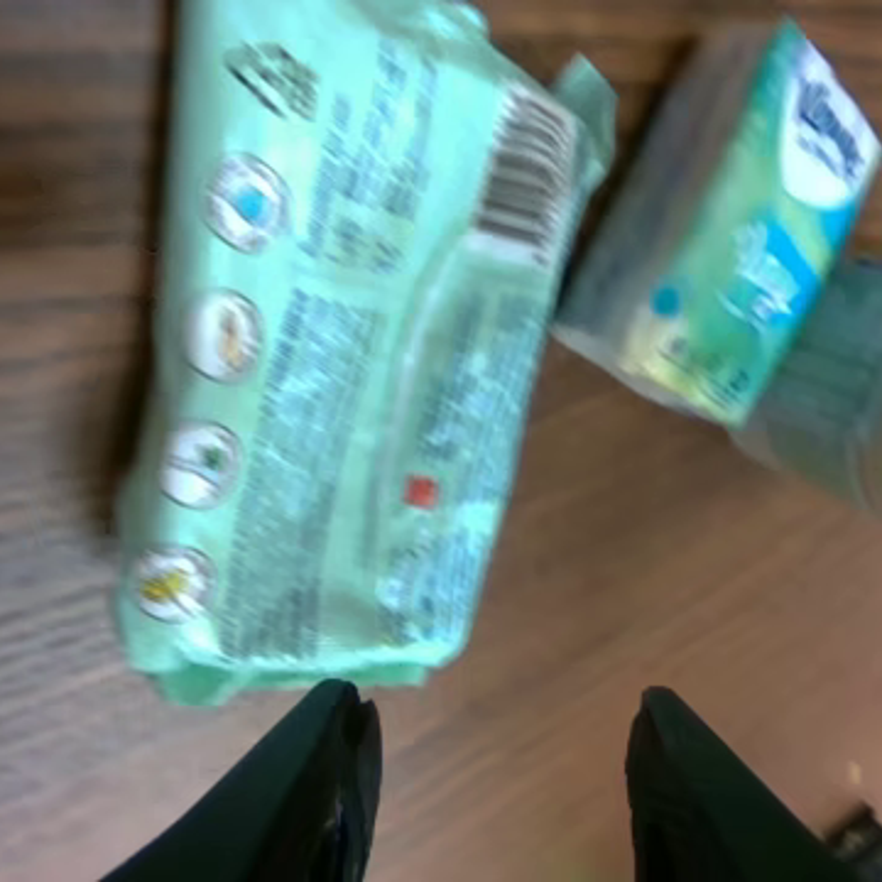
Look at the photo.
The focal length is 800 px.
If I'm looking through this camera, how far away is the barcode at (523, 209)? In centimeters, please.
~13.8 centimeters.
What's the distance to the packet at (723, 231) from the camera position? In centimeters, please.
~15.9 centimeters.
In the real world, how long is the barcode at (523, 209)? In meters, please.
~0.027 meters.
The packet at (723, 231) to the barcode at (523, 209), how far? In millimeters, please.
~46 millimeters.
